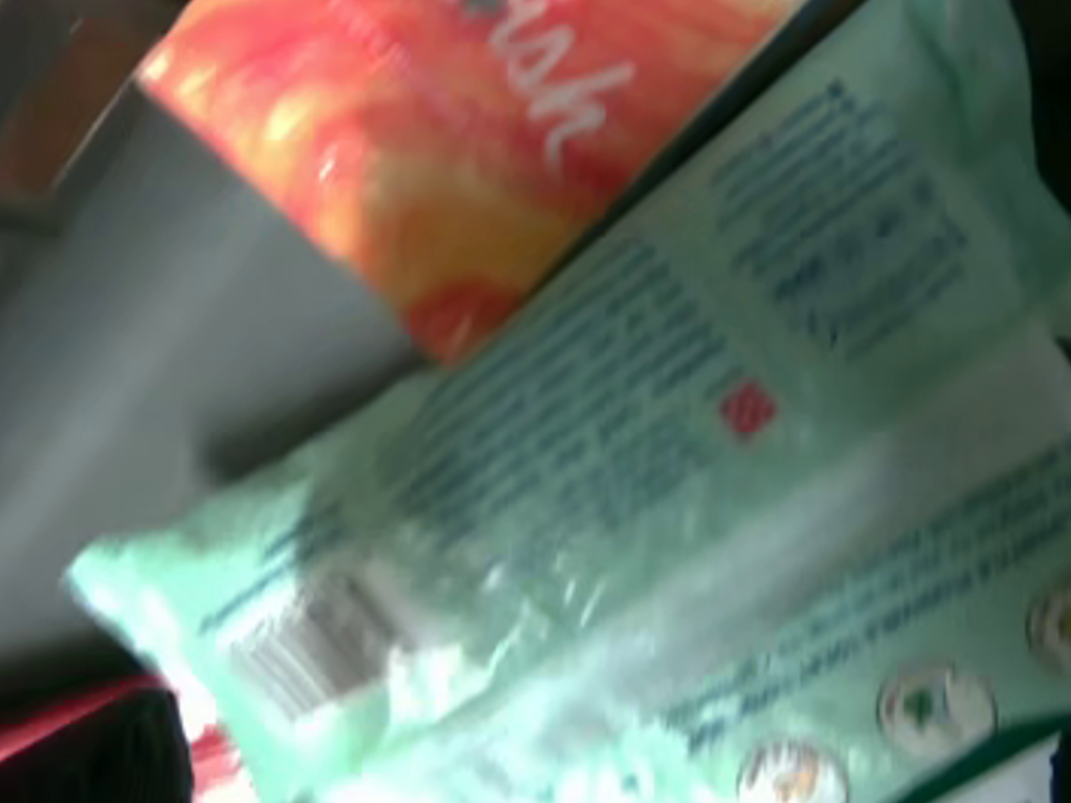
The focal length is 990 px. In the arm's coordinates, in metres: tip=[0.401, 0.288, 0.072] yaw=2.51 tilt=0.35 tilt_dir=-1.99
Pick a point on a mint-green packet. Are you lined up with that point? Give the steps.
Mint-green packet: at (804, 506)
Where the gripper would land: (618, 669)
Offset right in the image ≈ 0.021 m
Offset up in the image ≈ 0.019 m
Image right, in the arm's axes = (cos(yaw), sin(yaw)) = (cos(2.51), sin(2.51)) = (-0.807, 0.590)
Image up, in the arm's axes = (-sin(yaw), cos(yaw)) = (-0.590, -0.807)
Move = offset right · image right + offset up · image up = 0.021 · (-0.807, 0.590) + 0.019 · (-0.590, -0.807) = (-0.028, -0.003) m
New position = tip + move = (0.401, 0.288) + (-0.028, -0.003) = (0.373, 0.285) m
Distance to move = √((-0.028)² + (-0.003)²) = 0.028 m
Lined up (within 0.02 m)? 0.028 ≥ 0.02, so no
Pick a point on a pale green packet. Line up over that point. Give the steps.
Pale green packet: at (710, 390)
Where the gripper would land: (618, 669)
Offset right in the image ≈ 0.010 m
Offset up in the image ≈ 0.032 m
Image right, in the arm's axes = (cos(yaw), sin(yaw)) = (cos(2.51), sin(2.51)) = (-0.807, 0.590)
Image up, in the arm's axes = (-sin(yaw), cos(yaw)) = (-0.590, -0.807)
Move = offset right · image right + offset up · image up = 0.010 · (-0.807, 0.590) + 0.032 · (-0.590, -0.807) = (-0.027, -0.020) m
New position = tip + move = (0.401, 0.288) + (-0.027, -0.020) = (0.374, 0.268) m
Distance to move = √((-0.027)² + (-0.020)²) = 0.034 m
Lined up before the move (within 0.02 m)? 0.034 ≥ 0.02, so no
